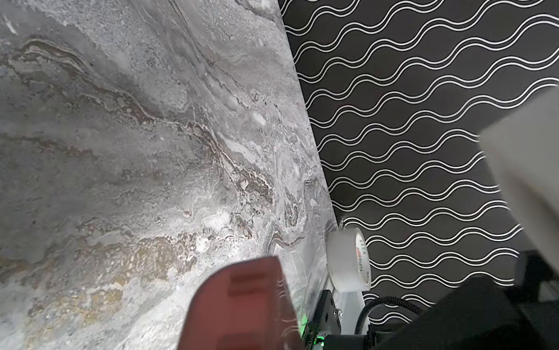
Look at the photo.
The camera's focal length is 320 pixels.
| depth offset point (186, 159) relative to point (147, 144) (cm) | 3 |
| point (409, 348) z distance from camera (cm) | 11 |
| depth to point (24, 113) (cm) | 15 |
| depth reading for point (350, 81) (cm) | 59 |
